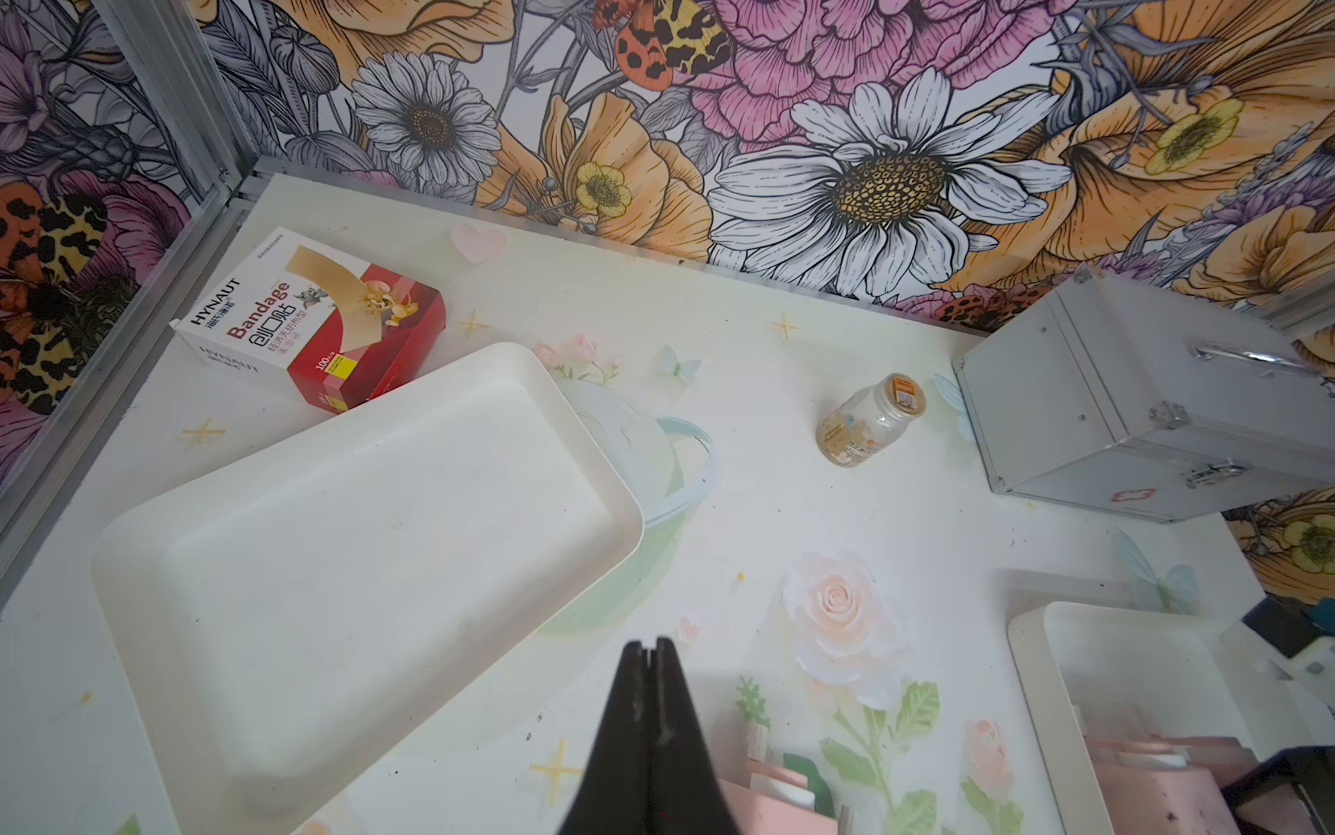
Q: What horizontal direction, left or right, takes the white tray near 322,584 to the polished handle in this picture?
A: right
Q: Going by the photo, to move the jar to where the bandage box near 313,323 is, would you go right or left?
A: left
